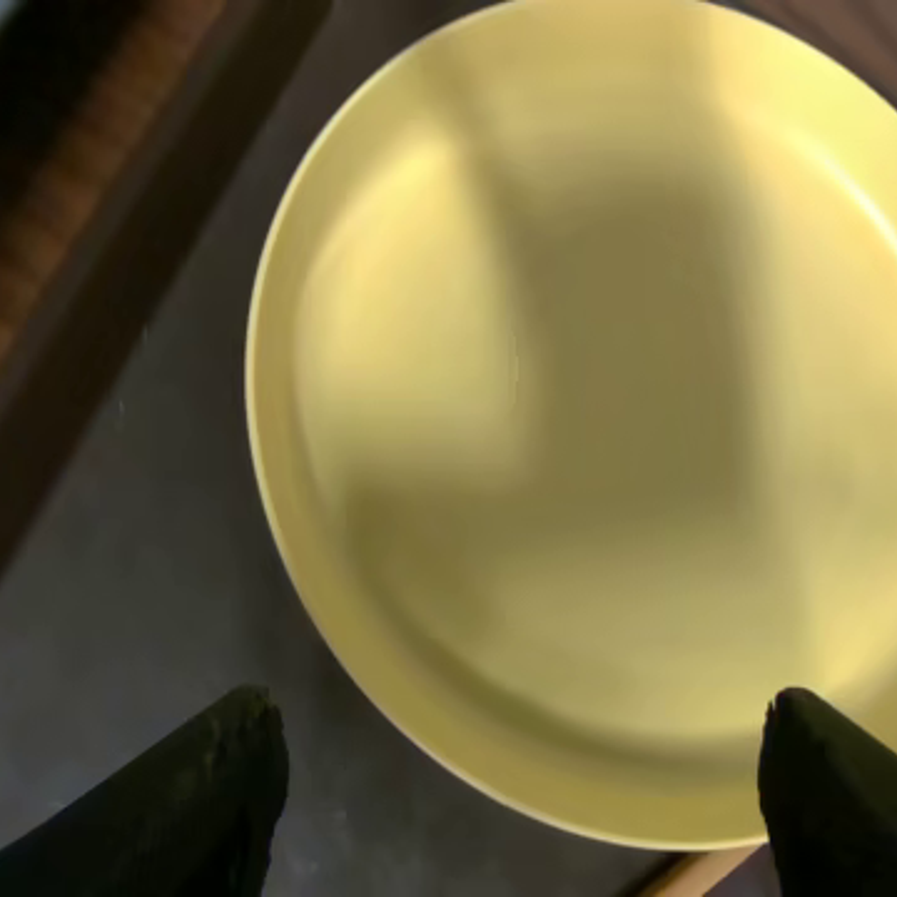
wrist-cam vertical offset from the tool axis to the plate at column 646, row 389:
Up by 0.1 cm.
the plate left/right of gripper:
Right.
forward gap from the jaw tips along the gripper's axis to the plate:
10.7 cm.
